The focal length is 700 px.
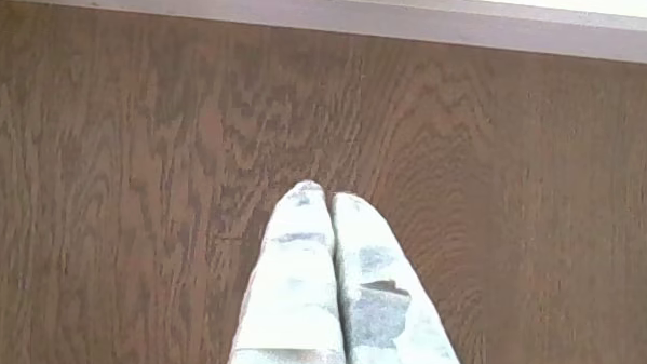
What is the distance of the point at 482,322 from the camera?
64.6cm

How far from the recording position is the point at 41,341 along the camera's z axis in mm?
593

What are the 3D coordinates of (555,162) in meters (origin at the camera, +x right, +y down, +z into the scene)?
(0.221, -0.017, 0.693)

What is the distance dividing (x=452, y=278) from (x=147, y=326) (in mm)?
284

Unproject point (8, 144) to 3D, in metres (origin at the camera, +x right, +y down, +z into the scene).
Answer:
(-0.299, -0.036, 0.639)

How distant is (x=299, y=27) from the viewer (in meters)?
0.698

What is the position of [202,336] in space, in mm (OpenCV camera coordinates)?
(-110, 140, 612)

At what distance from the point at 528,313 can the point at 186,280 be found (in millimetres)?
318

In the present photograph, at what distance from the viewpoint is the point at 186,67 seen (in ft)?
2.226

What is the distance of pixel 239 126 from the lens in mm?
668

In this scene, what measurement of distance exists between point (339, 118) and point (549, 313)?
268mm

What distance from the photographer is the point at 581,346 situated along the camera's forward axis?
65.2 cm

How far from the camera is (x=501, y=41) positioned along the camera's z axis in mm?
707

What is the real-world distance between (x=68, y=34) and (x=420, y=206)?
1.247 feet

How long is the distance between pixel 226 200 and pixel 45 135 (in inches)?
7.21

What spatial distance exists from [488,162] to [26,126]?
443 millimetres

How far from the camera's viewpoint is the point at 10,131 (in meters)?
0.643

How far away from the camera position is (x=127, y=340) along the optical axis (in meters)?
0.603
